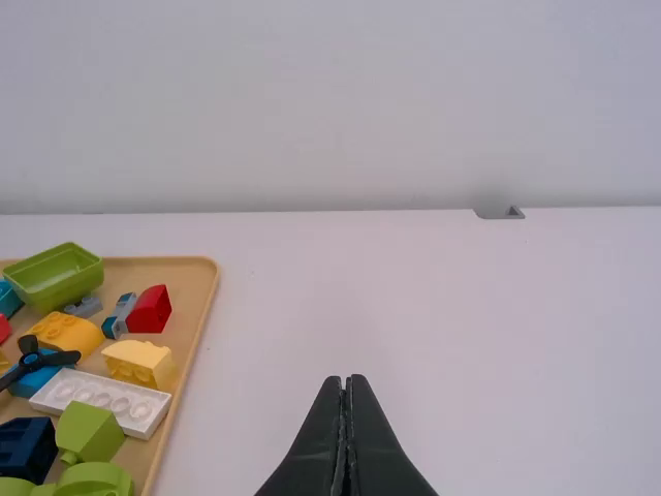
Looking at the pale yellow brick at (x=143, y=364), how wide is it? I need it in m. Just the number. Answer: 0.032
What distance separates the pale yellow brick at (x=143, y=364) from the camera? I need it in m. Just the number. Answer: 0.294
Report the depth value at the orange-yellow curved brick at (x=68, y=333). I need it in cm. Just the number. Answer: 33.4
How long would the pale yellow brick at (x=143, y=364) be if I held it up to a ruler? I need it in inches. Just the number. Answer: 2.1
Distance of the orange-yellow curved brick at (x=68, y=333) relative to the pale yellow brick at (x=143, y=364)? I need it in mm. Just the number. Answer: 93
